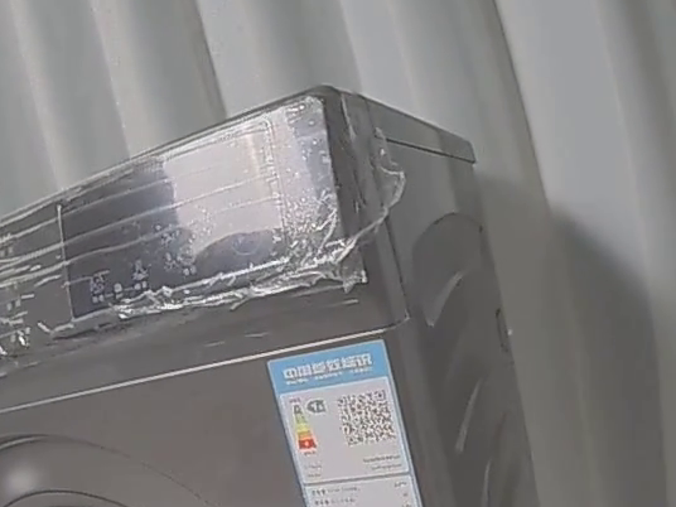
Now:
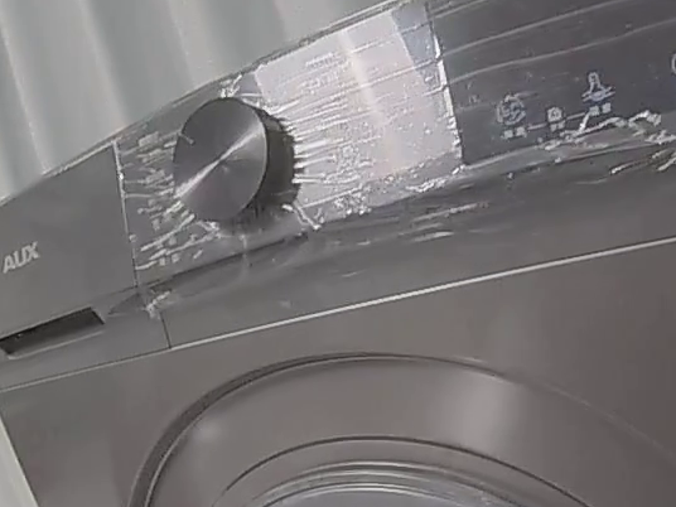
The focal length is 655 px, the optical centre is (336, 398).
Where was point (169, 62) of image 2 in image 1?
[30, 146]
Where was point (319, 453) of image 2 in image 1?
[36, 501]
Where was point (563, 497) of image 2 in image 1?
out of view
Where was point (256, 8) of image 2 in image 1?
[97, 107]
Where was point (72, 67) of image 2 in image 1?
out of view
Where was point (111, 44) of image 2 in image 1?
out of view
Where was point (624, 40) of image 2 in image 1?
[158, 238]
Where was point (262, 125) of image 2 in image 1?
out of view
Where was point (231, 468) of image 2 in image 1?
out of view
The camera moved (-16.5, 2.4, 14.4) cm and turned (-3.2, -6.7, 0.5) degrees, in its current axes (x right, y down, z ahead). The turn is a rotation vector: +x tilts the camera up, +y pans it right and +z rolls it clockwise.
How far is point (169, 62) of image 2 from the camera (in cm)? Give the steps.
Match in image 1: (30, 146)
Lens distortion: too large to triangulate
Depth ~ 92.8 cm
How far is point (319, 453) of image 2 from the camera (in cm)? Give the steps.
Match in image 1: (36, 501)
Lens distortion: too large to triangulate
Depth ~ 36.2 cm
